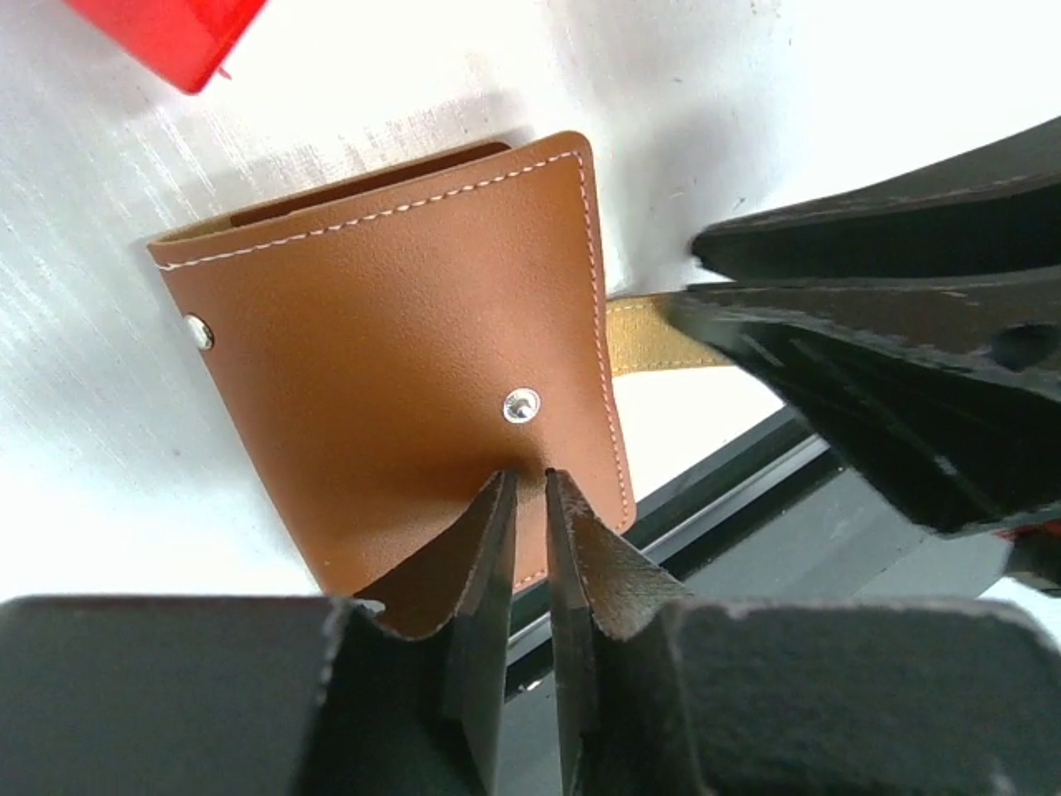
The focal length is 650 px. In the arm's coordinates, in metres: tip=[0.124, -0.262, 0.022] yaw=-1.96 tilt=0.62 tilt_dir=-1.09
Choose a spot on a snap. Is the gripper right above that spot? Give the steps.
Snap: at (519, 402)
Going straight down, the gripper lands at: (522, 478)
Error right in the image ≈ 0.000 m
Error up in the image ≈ 0.019 m
Image right, in the arm's axes = (cos(yaw), sin(yaw)) = (cos(-1.96), sin(-1.96)) = (-0.379, -0.925)
Image up, in the arm's axes = (-sin(yaw), cos(yaw)) = (0.925, -0.379)
Move = error right · image right + error up · image up = 0.000 · (-0.379, -0.925) + 0.019 · (0.925, -0.379) = (0.018, -0.007) m
Goal = tip + move = (0.124, -0.262) + (0.018, -0.007) = (0.142, -0.269) m
Length of the move = √(0.018² + (-0.007)²) = 0.019 m
Lined up (within 0.02 m)? 0.019 < 0.02, so yes
